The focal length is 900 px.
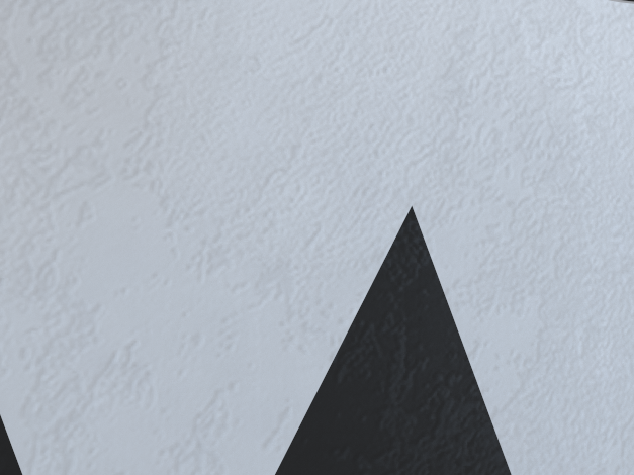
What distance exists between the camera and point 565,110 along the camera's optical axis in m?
0.67

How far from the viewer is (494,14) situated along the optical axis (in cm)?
66

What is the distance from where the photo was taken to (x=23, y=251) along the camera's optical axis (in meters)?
0.55

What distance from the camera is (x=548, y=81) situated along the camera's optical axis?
0.66 metres

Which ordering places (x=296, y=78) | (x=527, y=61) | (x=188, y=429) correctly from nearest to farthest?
(x=188, y=429), (x=296, y=78), (x=527, y=61)

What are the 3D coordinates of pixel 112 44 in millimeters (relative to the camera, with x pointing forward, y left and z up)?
(577, 131, 123)

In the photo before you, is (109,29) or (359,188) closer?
(109,29)

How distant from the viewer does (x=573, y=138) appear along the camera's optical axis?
664 mm

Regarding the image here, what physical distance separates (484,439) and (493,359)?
5 centimetres

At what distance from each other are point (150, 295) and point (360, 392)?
152 millimetres

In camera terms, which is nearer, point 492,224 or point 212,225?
point 212,225

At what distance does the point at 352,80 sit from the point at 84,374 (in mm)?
260

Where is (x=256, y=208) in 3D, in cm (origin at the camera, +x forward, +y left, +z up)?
(59, 4, 2)

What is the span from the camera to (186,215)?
58 centimetres

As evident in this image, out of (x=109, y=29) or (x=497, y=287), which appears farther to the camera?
(x=497, y=287)

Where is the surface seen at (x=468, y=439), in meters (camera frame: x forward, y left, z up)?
(0.62, -0.10, -0.14)

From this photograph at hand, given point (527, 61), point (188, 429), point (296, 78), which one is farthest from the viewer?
point (527, 61)

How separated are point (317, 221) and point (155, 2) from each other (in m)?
0.18

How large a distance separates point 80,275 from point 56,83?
0.40 feet

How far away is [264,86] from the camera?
601 millimetres

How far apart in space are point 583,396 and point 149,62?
0.38m

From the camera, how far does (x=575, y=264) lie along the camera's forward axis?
655 mm

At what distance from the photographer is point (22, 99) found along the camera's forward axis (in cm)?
56
